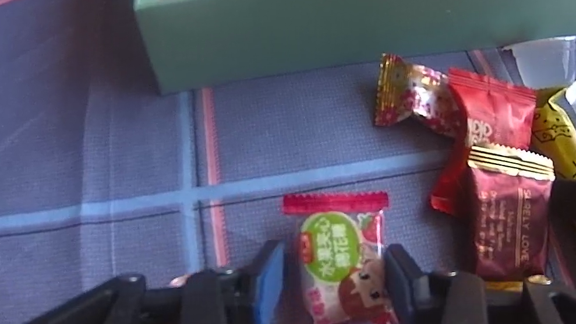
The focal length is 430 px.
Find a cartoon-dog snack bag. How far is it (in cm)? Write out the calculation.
Pixel: (342, 227)
Opposite edges: (334, 193), (343, 323)
Apparent span = sqrt((343 - 334)^2 + (323 - 193)^2) = 130 px
Actual span ≈ 4.6 cm
Depth = focal length * actual span / apparent span = 430 * 4.6 / 130 = 15.2 cm
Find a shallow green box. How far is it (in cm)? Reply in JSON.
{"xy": [215, 17], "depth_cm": 16.5}
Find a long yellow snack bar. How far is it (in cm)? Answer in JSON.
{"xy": [555, 138], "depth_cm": 19.3}
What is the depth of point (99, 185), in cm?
17.2
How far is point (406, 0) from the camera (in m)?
0.187
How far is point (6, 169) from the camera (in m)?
0.167
